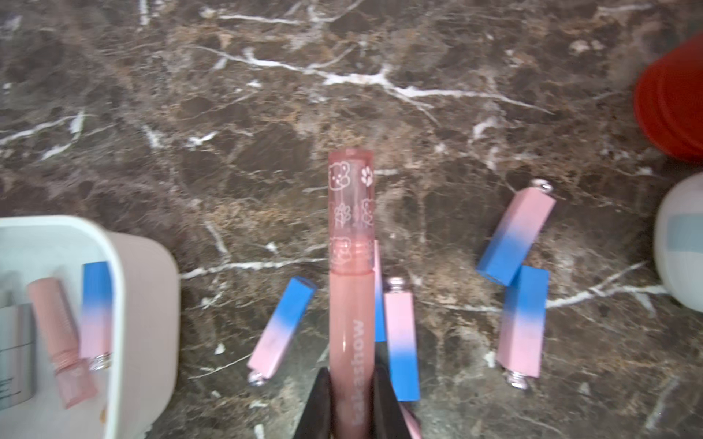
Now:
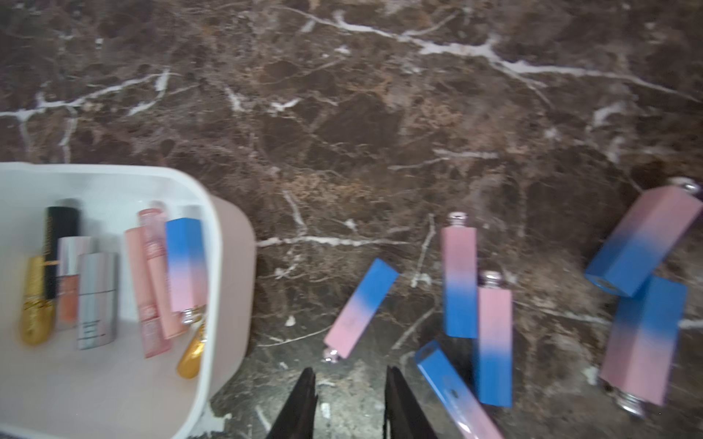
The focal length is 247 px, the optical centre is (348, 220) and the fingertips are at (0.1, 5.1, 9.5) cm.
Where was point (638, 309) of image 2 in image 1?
[515, 296]
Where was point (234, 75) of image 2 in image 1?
[151, 113]
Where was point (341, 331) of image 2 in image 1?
[263, 353]
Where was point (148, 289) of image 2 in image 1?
[65, 337]
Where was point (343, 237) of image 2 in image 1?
[266, 261]
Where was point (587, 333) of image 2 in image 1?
[483, 322]
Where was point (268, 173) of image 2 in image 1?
[189, 206]
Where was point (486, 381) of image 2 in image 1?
[396, 380]
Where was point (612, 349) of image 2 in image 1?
[502, 334]
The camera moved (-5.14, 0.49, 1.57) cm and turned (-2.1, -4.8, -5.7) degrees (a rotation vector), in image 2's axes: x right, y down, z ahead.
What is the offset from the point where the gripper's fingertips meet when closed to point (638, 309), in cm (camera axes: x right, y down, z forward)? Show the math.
In image 1: (515, 296)
Lens distortion: small
Corrected for the turn = (515, 296) rotated by (2.1, 4.8, 5.7) degrees = (536, 309)
Parallax in x = 536 - 638 = -102 px
Pixels from centre = 536 - 348 = 188 px
Depth = (focal length · move right - pixels from centre · move ahead) / parallax = (247 · (-5.14) - 188 · 1.57) / (-102) = (-1269.58 - 295.16) / (-102) = -1564.74 / (-102) = 15.3 cm
Right of the camera ≈ 18.0 cm
Down from the camera ≈ 5.2 cm
From the fingertips = (right, down, depth) - fingertips = (18.0, 5.2, 15.3) - (0.1, 5.1, 9.5) = (17.9, 0.1, 5.8) cm
Would the fingertips close on that exact spot? no
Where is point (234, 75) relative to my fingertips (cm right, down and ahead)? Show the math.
In image 1: (151, 113)
Lens distortion: small
Corrected for the turn = (151, 113) rotated by (2.1, 4.8, 5.7) degrees = (191, 91)
Parallax in x = 191 - 234 = -43 px
Pixels from centre = 191 - 348 = -157 px
Depth = (focal length · move right - pixels from centre · move ahead) / parallax = (247 · (-5.14) - (-157) · 1.57) / (-43) = (-1269.58 - (-246.49)) / (-43) = -1023.09 / (-43) = 23.8 cm
Right of the camera ≈ -11.0 cm
Down from the camera ≈ -13.1 cm
From the fingertips = (right, down, depth) - fingertips = (-11.0, -13.1, 23.8) - (0.1, 5.1, 9.5) = (-11.1, -18.2, 14.3) cm
Would the fingertips close on that exact spot? no
